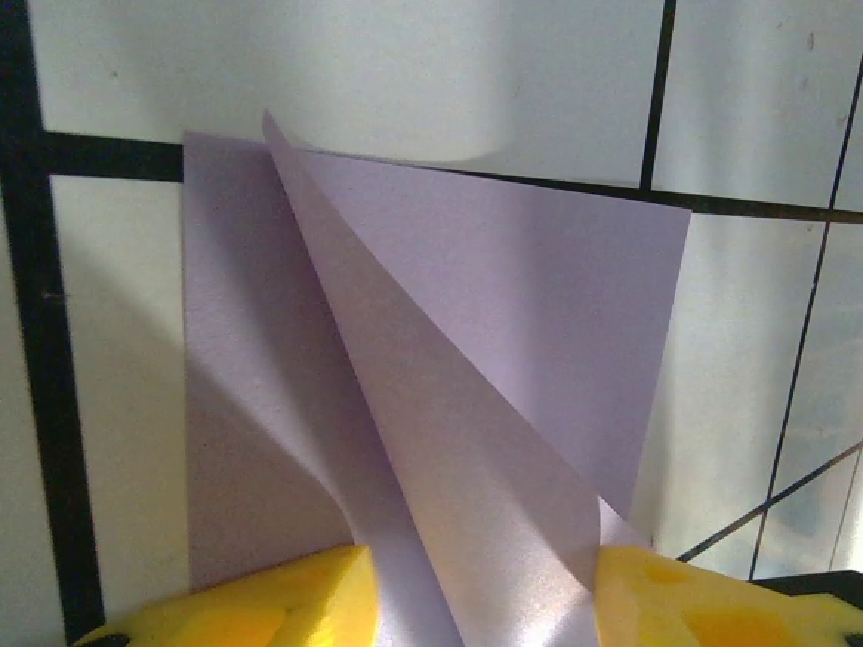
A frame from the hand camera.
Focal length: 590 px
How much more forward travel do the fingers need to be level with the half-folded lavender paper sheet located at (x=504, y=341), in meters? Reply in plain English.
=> For the fingertips to be even with the half-folded lavender paper sheet located at (x=504, y=341), the arm must advance 0.023 m.
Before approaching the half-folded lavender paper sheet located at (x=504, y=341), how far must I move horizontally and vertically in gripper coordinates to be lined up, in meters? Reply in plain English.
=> To center the half-folded lavender paper sheet located at (x=504, y=341) on the tool axis, the gripper moves 0.004 m to the right and 0.030 m up.
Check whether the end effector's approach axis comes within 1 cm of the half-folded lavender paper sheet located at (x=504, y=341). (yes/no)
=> no
